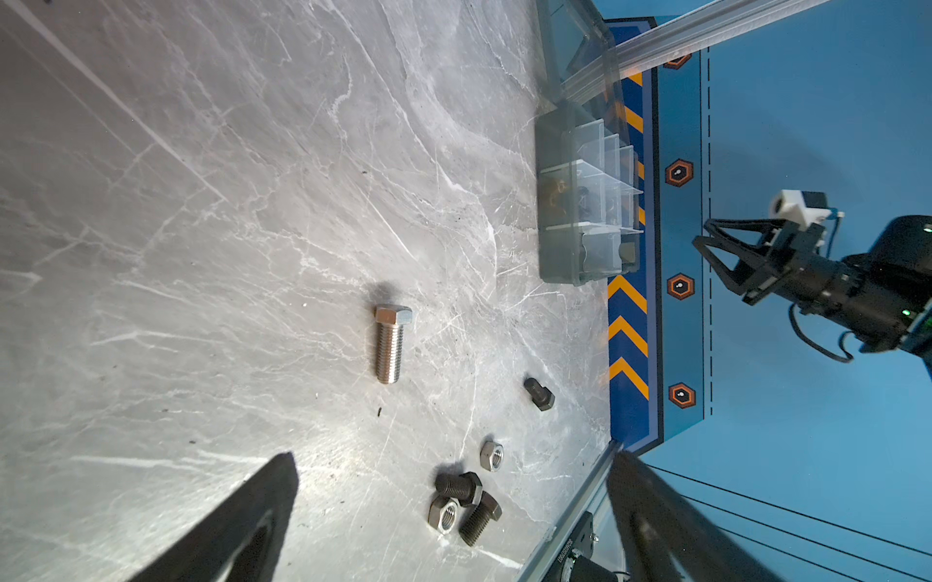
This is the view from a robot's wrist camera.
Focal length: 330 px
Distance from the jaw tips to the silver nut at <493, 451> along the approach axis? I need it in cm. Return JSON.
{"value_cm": 15.7}
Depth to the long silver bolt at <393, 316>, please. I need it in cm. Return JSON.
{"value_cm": 21.6}
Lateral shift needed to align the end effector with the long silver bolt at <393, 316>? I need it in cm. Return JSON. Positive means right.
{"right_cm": -3.8}
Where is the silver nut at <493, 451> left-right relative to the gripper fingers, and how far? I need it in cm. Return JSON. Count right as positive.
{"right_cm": 4.1}
